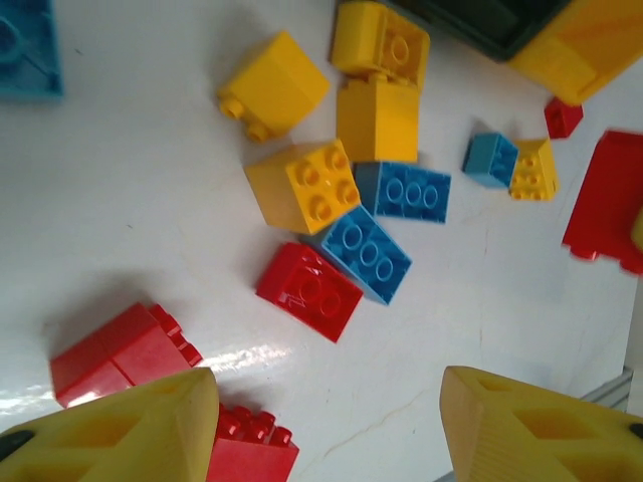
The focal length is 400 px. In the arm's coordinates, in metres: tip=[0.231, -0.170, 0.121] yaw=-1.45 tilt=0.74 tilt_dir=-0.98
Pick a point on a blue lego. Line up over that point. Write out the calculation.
Blue lego: at (492, 156)
Going straight down, the gripper lands at: (178, 294)
Gap right in the picture ~ 0.212 m
Gap up in the picture ~ 0.066 m
Picture right, in the arm's axes = (cos(yaw), sin(yaw)) = (cos(-1.45), sin(-1.45)) = (0.121, -0.993)
Picture up, in the arm's axes = (-sin(yaw), cos(yaw)) = (0.993, 0.121)
Move = gap right * picture right + gap up * picture up = 0.212 * (0.121, -0.993) + 0.066 * (0.993, 0.121) = (0.091, -0.203) m
New position = tip + move = (0.231, -0.170) + (0.091, -0.203) = (0.322, -0.373) m
Length of the move = sqrt(0.091**2 + (-0.203)**2) = 0.222 m
Already lined up (within 0.02 m)? 0.222 >= 0.02, so no
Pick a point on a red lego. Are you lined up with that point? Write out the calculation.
Red lego: at (299, 281)
Going straight down, the gripper lands at: (178, 294)
Gap right in the picture ~ 0.051 m
Gap up in the picture ~ 0.002 m
Picture right, in the arm's axes = (cos(yaw), sin(yaw)) = (cos(-1.45), sin(-1.45)) = (0.121, -0.993)
Picture up, in the arm's axes = (-sin(yaw), cos(yaw)) = (0.993, 0.121)
Move = gap right * picture right + gap up * picture up = 0.051 * (0.121, -0.993) + 0.002 * (0.993, 0.121) = (0.008, -0.050) m
New position = tip + move = (0.231, -0.170) + (0.008, -0.050) = (0.239, -0.220) m
Length of the move = sqrt(0.008**2 + (-0.050)**2) = 0.051 m
Lined up (within 0.02 m)? 0.051 >= 0.02, so no
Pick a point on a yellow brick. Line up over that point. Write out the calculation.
Yellow brick: at (277, 85)
Going straight down, the gripper lands at: (178, 294)
Gap right in the picture ~ 0.037 m
Gap up in the picture ~ 0.089 m
Picture right, in the arm's axes = (cos(yaw), sin(yaw)) = (cos(-1.45), sin(-1.45)) = (0.121, -0.993)
Picture up, in the arm's axes = (-sin(yaw), cos(yaw)) = (0.993, 0.121)
Move = gap right * picture right + gap up * picture up = 0.037 * (0.121, -0.993) + 0.089 * (0.993, 0.121) = (0.093, -0.026) m
New position = tip + move = (0.231, -0.170) + (0.093, -0.026) = (0.324, -0.196) m
Length of the move = sqrt(0.093**2 + (-0.026)**2) = 0.097 m
Already lined up (within 0.02 m)? 0.097 >= 0.02, so no
